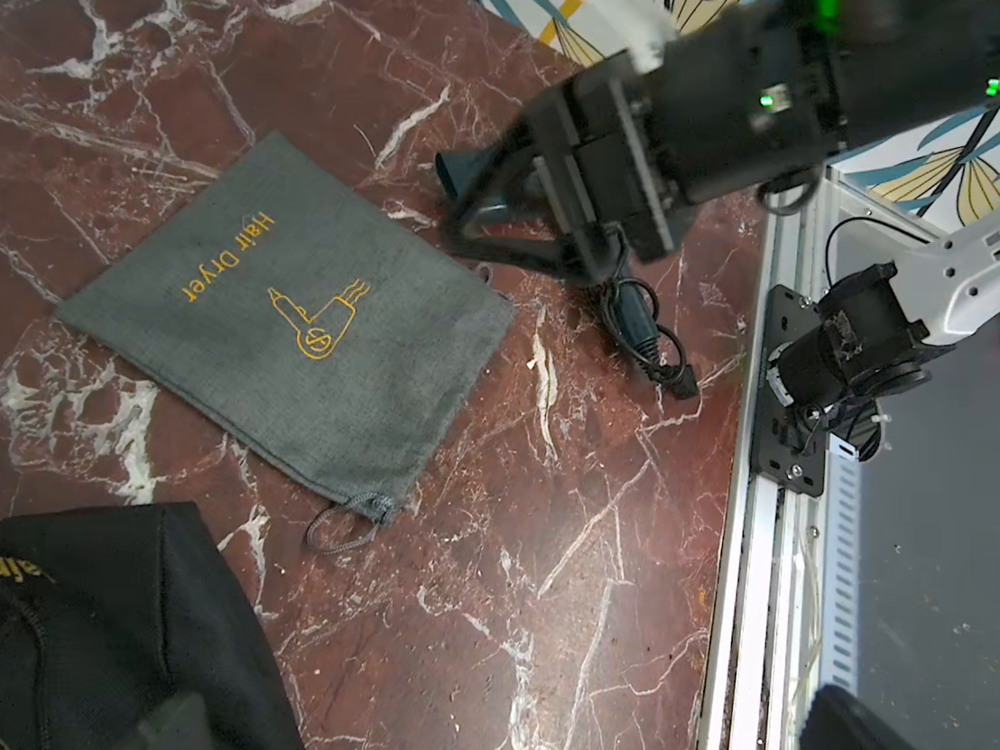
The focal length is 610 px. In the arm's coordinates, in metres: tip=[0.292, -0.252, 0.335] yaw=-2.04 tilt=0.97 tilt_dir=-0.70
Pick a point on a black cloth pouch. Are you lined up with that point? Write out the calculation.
Black cloth pouch: pixel (111, 655)
Where the gripper would land if lowered vertically: (337, 698)
Gap right in the image ≈ -0.107 m
Gap up in the image ≈ 0.017 m
Image right, in the arm's axes = (cos(yaw), sin(yaw)) = (cos(-2.04), sin(-2.04)) = (-0.452, -0.892)
Image up, in the arm's axes = (-sin(yaw), cos(yaw)) = (0.892, -0.452)
Move = gap right * image right + gap up * image up = -0.107 * (-0.452, -0.892) + 0.017 * (0.892, -0.452) = (0.064, 0.088) m
Target = tip + move = (0.292, -0.252) + (0.064, 0.088) = (0.356, -0.164) m
Length of the move = sqrt(0.064^2 + 0.088^2) = 0.109 m
Lined up (within 0.02 m)? 0.109 >= 0.02, so no
